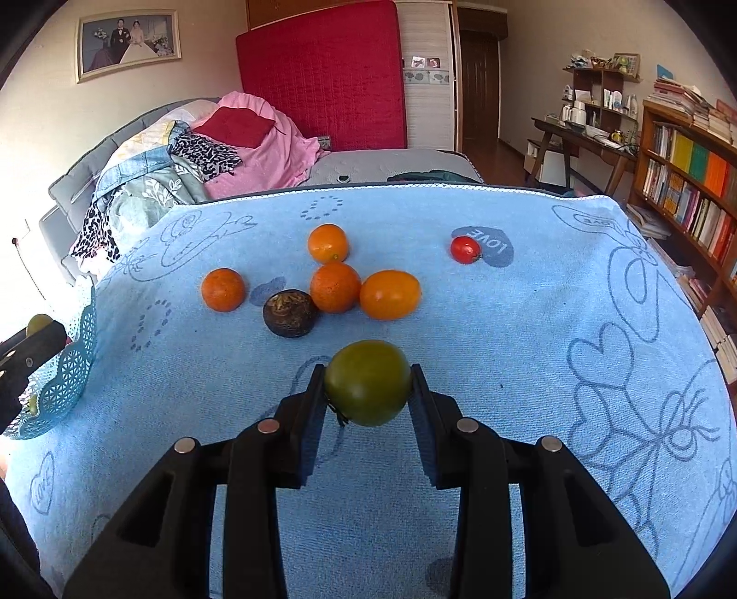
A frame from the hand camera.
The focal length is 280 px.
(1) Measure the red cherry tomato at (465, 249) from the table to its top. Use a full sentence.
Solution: As it sits, the red cherry tomato at (465, 249) is 2.3 cm tall.
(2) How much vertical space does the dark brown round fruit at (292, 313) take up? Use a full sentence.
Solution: In this pose, the height of the dark brown round fruit at (292, 313) is 2.2 cm.
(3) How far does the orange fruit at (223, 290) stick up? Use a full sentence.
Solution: In this pose, the height of the orange fruit at (223, 290) is 2.8 cm.
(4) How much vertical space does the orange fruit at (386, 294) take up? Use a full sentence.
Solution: The orange fruit at (386, 294) rises 3.1 cm from the table.
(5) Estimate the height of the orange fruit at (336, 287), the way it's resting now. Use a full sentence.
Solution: The orange fruit at (336, 287) rises 3.4 cm from the table.
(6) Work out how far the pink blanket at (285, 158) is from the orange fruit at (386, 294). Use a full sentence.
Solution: The Euclidean distance from the pink blanket at (285, 158) to the orange fruit at (386, 294) measures 158.9 cm.
